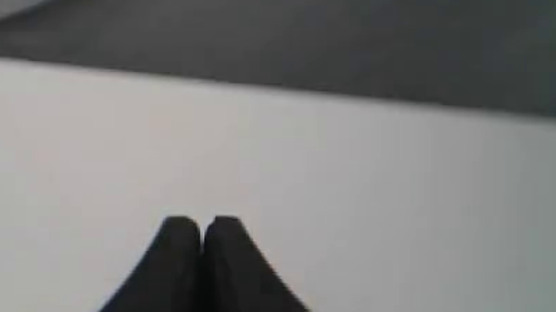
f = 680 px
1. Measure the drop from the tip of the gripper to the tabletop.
The drop is 28.9 centimetres.
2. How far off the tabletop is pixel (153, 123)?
It's 0.0 centimetres up.
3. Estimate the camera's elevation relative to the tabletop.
It's 39.2 centimetres up.
